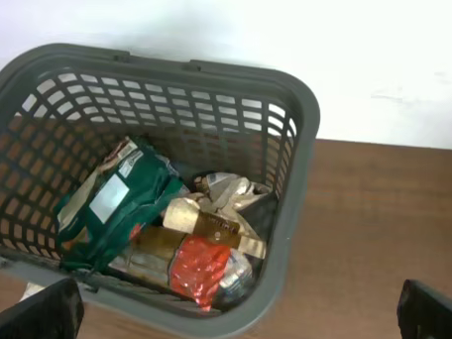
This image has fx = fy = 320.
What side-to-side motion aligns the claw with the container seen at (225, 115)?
Left 0.025 meters
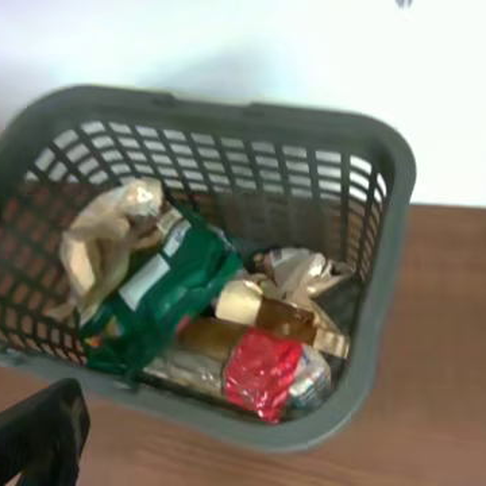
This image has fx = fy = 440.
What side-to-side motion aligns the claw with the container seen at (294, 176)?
Left 0.013 meters
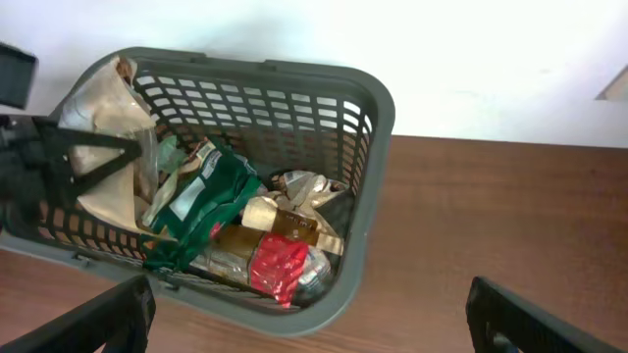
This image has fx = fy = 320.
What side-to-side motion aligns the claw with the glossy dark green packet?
Left 0.146 meters
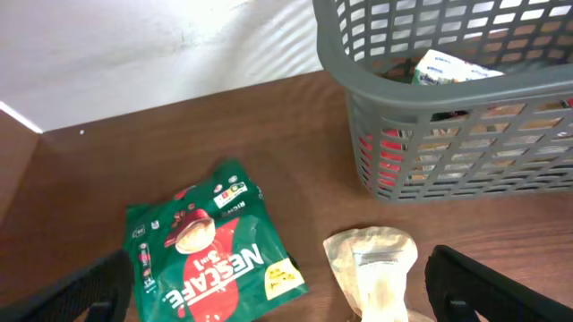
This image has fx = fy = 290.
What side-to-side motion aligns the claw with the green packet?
Left 0.087 meters
